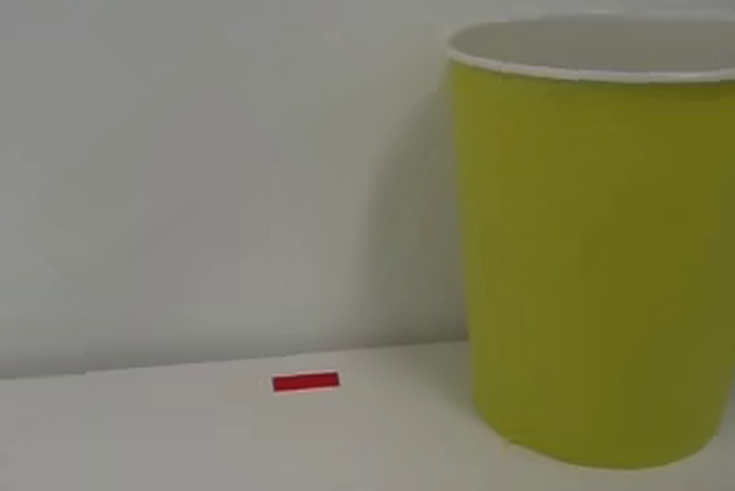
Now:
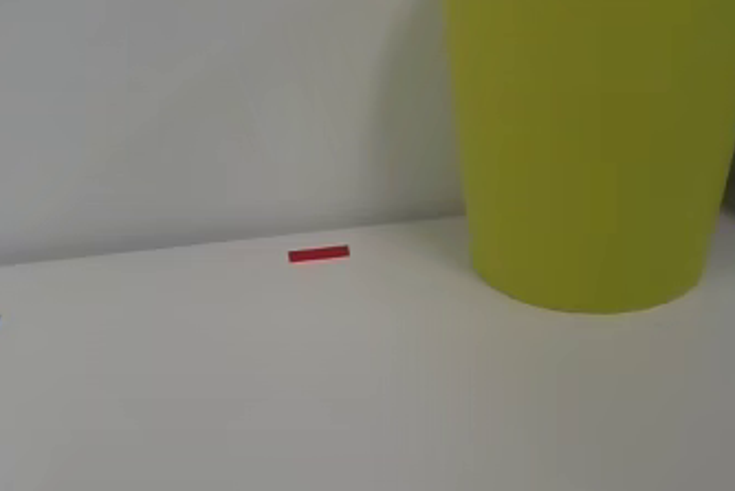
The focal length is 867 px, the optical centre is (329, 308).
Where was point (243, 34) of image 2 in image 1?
[232, 148]
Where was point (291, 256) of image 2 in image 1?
[275, 383]
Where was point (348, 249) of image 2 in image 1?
[338, 378]
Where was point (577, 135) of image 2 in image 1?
[598, 284]
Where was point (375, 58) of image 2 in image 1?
[371, 177]
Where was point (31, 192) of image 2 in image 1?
out of view
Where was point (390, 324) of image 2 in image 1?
[386, 474]
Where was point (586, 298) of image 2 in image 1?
[600, 451]
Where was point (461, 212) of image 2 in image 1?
[456, 336]
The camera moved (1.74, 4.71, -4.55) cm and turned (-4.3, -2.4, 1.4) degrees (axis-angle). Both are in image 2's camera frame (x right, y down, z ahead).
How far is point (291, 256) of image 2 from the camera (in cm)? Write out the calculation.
Match in image 1: (275, 383)
Lens distortion: small
Corrected for the turn = (275, 383) rotated by (4.3, 2.4, -1.4) degrees = (313, 319)
Disparity in y = 319 − 256 = 63 px
Pixels from centre = 319 − 308 = 11 px
Depth = (focal length × move down − pixels from centre × move ahead) ÷ disparity = (867 × 4.71 − 11 × (-4.55)) ÷ 63 = (4083.57 − (-50.05)) ÷ 63 = 4133.62 ÷ 63 = 65.6 cm
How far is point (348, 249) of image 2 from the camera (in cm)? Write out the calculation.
Match in image 1: (338, 378)
Lens distortion: small
Corrected for the turn = (338, 378) rotated by (4.3, 2.4, -1.4) degrees = (375, 312)
Disparity in y = 312 − 249 = 63 px
Pixels from centre = 312 − 308 = 4 px
Depth = (focal length × move down − pixels from centre × move ahead) ÷ disparity = (867 × 4.71 − 4 × (-4.55)) ÷ 63 = (4083.57 − (-18.2)) ÷ 63 = 4101.77 ÷ 63 = 65.1 cm
